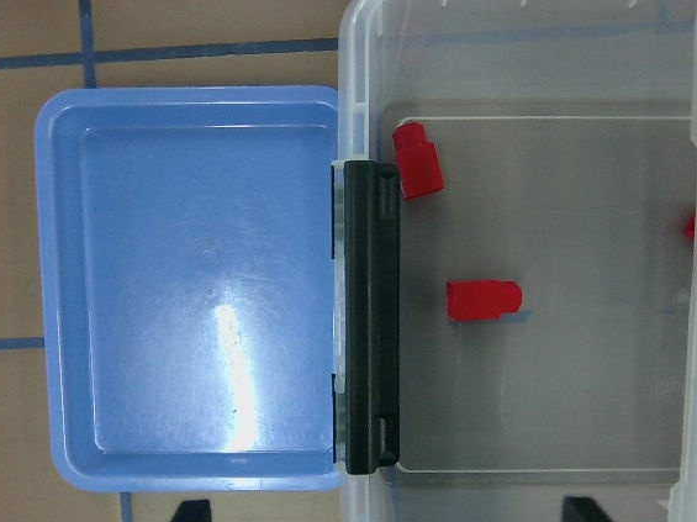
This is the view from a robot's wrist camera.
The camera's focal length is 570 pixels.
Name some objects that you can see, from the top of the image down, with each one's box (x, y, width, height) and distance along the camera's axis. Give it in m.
- blue plastic tray: [36, 88, 301, 403], 0.494 m
- red plastic block: [392, 122, 52, 78], 0.450 m
- red plastic block: [447, 280, 76, 41], 0.463 m

